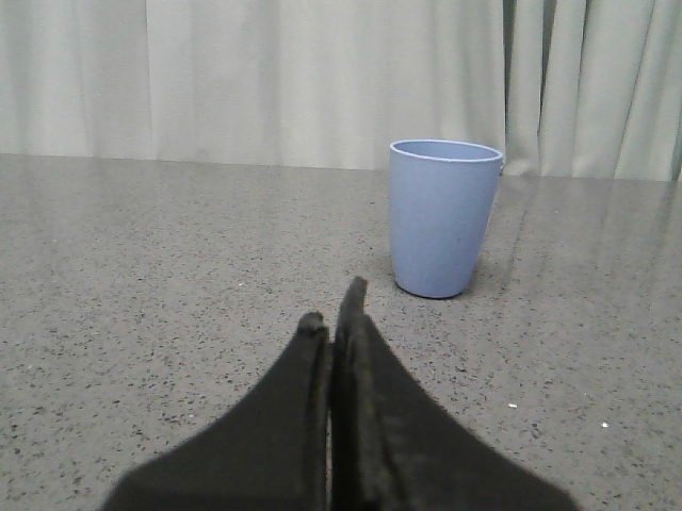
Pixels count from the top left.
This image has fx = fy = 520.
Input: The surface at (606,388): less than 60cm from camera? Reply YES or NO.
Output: YES
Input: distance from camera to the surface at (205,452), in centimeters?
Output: 6.2cm
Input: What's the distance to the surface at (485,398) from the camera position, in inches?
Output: 10.8in
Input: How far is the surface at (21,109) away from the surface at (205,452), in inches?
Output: 32.1in
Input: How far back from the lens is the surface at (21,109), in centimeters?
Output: 72.9cm
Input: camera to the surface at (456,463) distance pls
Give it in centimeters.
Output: 6.3cm
